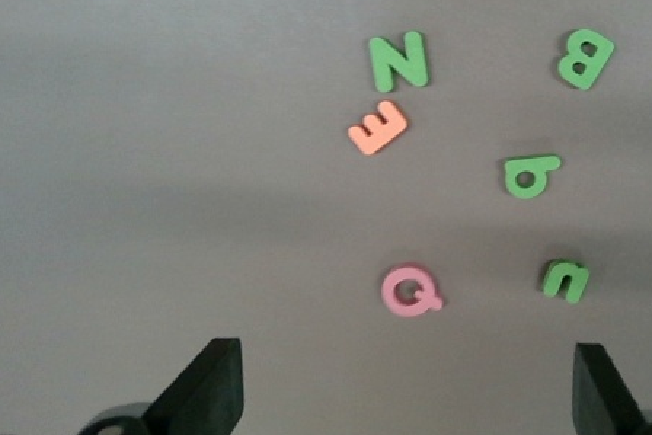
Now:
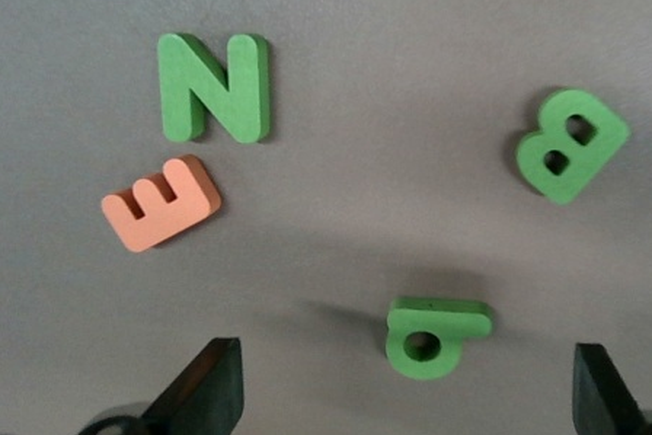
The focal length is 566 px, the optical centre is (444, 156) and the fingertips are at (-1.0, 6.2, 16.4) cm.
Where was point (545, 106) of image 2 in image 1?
[568, 41]
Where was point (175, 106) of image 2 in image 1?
[382, 74]
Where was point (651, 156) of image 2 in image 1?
[629, 57]
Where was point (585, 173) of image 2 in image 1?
[595, 71]
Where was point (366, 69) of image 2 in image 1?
[473, 38]
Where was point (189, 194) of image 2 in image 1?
[393, 119]
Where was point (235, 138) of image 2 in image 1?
[414, 85]
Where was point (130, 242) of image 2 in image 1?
[365, 149]
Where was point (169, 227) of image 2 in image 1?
[384, 138]
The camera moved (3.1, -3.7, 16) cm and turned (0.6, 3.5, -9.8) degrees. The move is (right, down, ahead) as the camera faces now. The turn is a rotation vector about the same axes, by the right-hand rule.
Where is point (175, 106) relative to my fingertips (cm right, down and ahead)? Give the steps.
Same point in image 1: (382, 74)
Lens distortion: small
Without the rotation = (382, 74) rotated by (-0.6, -3.5, 9.8) degrees = (362, 67)
Parallax in x = 362 - 175 = 187 px
Pixels from centre = 362 - 444 = -82 px
Depth = (focal length * move right - pixels from centre * move ahead) / parallax = (566 * 3.1 - (-82) * 16) / 187 = (1754.6 - (-1312)) / 187 = 3066.6 / 187 = 16.4 cm
Right of the camera = (x - centre x) * depth / focal length = (175 - 444) * 16.4 / 566 = -7.8 cm
Down from the camera = (y - centre y) * depth / focal length = (106 - 156) * 16.4 / 566 = -1.4 cm
From the fingertips = (right, down, depth) - fingertips = (-7.8, -1.4, 16.4) - (-1.0, 6.2, 16.4) = (-6.8, -7.6, 0.0) cm
Would the fingertips close on that exact spot? no
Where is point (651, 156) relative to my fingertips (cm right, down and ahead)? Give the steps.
Same point in image 1: (629, 57)
Lens distortion: small
Without the rotation = (629, 57) rotated by (-0.6, -3.5, 9.8) degrees = (605, 94)
Parallax in y = 94 - 156 = -62 px
Pixels from centre = 94 - 156 = -62 px
Depth = (focal length * move down - pixels from centre * move ahead) / parallax = (566 * (-3.7) - (-62) * 16) / (-62) = (-2094.2 - (-992)) / (-62) = -1102.2 / (-62) = 17.8 cm
Right of the camera = (x - centre x) * depth / focal length = (651 - 444) * 17.8 / 566 = 6.5 cm
Down from the camera = (y - centre y) * depth / focal length = (156 - 156) * 17.8 / 566 = 0.0 cm
From the fingertips = (right, down, depth) - fingertips = (6.5, 0.0, 17.8) - (-1.0, 6.2, 16.4) = (7.5, -6.2, 1.4) cm
Would the fingertips close on that exact spot? no
